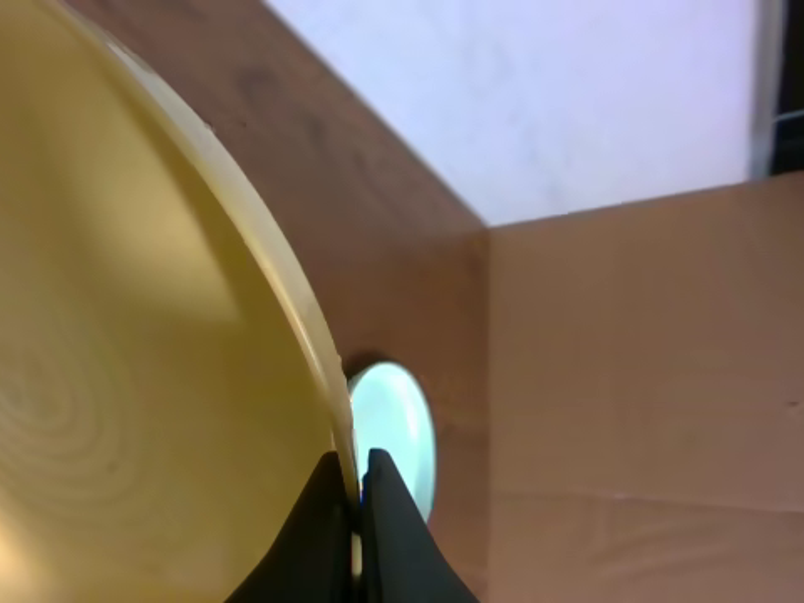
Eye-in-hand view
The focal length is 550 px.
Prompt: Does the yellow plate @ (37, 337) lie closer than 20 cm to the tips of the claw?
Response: Yes

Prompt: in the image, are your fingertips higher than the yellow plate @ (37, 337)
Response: No

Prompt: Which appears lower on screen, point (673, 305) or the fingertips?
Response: The fingertips

